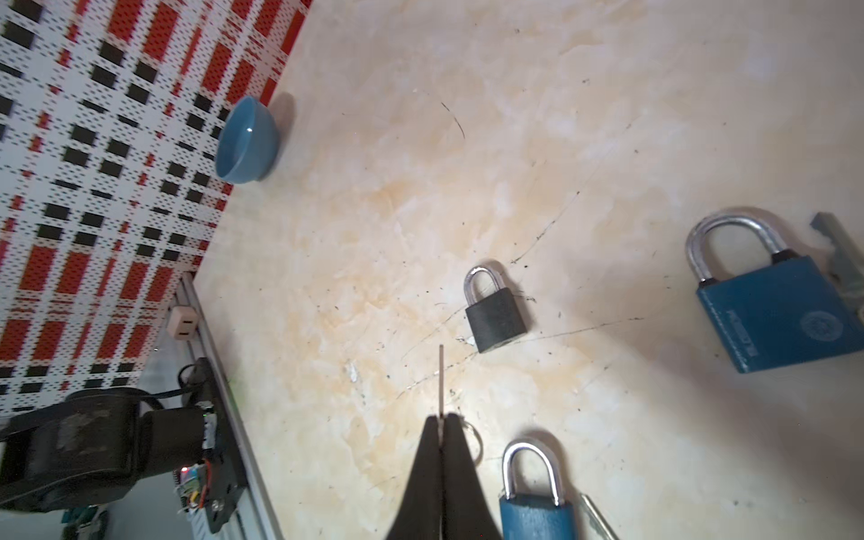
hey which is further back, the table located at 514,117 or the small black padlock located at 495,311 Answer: table
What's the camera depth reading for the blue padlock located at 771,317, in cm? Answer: 11.7
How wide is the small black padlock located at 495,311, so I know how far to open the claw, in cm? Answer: 3.2
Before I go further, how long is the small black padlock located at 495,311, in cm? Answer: 5.3
